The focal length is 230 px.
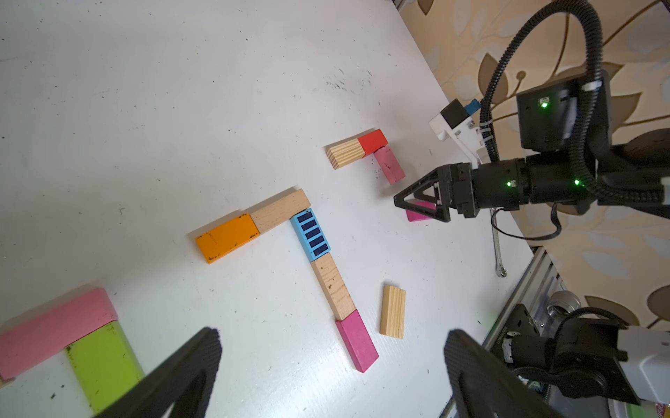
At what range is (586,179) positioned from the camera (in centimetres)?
23.9

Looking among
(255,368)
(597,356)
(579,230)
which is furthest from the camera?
(579,230)

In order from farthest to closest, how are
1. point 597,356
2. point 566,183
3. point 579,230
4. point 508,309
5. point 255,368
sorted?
1. point 579,230
2. point 508,309
3. point 597,356
4. point 566,183
5. point 255,368

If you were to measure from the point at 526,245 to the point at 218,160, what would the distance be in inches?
26.14

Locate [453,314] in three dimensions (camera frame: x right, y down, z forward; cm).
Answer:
(19.2, 16.2, 37.8)

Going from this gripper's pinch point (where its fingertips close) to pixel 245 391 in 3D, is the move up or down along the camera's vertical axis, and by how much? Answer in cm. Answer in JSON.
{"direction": "down", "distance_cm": 11.6}

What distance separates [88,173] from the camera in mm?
221

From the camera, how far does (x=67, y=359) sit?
0.181 m

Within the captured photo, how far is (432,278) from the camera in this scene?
0.381 metres

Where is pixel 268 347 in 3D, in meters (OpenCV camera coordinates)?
(-0.070, 0.137, 0.246)

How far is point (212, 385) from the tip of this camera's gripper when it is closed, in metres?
0.050

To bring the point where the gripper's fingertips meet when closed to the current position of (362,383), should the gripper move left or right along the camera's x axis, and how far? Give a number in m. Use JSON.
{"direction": "right", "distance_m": 0.034}

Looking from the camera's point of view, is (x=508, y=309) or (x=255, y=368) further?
(x=508, y=309)

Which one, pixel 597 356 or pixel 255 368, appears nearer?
pixel 255 368

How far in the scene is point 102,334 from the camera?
0.184 metres

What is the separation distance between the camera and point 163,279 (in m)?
0.223

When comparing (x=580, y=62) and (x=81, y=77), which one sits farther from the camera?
(x=580, y=62)

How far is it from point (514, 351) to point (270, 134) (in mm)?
502

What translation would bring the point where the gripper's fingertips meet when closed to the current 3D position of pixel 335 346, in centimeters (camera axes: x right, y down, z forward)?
(0.1, 10.4, 18.3)

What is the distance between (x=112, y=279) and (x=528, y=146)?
16.79 inches

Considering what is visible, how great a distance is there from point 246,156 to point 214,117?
6.0 cm

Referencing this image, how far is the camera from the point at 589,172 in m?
0.239

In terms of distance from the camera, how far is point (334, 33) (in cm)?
45.7

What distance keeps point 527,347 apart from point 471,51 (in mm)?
601

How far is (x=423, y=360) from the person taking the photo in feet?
1.074

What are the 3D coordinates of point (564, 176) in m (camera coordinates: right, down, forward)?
(0.255, -0.033, 0.258)

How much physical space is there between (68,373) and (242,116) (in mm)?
281
